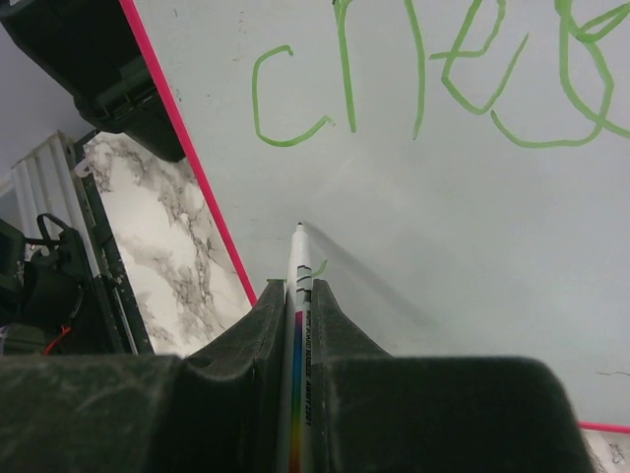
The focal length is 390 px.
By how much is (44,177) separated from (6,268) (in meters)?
0.268

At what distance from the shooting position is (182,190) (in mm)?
453

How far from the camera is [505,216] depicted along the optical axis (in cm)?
17.1

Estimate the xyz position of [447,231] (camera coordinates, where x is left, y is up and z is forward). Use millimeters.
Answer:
(-61, 4, 181)

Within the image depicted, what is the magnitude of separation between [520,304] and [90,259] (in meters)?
0.464

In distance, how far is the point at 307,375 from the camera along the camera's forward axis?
0.105 metres

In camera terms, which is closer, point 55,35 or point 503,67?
point 503,67

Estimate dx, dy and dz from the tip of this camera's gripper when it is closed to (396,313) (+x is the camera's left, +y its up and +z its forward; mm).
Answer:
(-50, -23, 70)

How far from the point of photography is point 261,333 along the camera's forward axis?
96 mm

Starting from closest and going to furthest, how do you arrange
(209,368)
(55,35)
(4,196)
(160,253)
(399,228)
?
1. (209,368)
2. (399,228)
3. (55,35)
4. (160,253)
5. (4,196)

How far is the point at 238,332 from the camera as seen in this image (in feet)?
0.315

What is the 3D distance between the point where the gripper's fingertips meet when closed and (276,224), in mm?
60

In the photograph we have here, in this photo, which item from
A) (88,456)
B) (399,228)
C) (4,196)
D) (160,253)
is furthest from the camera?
(4,196)

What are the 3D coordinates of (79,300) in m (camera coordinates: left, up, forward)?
(0.265, -0.068, 0.426)

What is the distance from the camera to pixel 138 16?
15.8 cm

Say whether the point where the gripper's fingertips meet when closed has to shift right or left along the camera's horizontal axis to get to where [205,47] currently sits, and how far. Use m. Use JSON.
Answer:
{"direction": "left", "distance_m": 0.041}

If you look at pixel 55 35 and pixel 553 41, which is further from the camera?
pixel 55 35

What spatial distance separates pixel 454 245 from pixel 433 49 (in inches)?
3.49

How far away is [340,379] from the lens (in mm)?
35

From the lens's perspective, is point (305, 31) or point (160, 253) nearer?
point (305, 31)

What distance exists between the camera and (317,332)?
97 mm

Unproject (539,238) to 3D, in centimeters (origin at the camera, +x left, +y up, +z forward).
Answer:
(-10.1, 0.0, 17.4)

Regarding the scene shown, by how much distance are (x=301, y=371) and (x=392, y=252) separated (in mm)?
103

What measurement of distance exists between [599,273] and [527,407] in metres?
0.184

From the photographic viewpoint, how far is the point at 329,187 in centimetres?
18.2

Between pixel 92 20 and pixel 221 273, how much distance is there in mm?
245

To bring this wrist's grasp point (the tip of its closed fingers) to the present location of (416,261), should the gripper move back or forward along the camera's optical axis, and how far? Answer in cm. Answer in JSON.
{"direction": "forward", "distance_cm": 4.6}
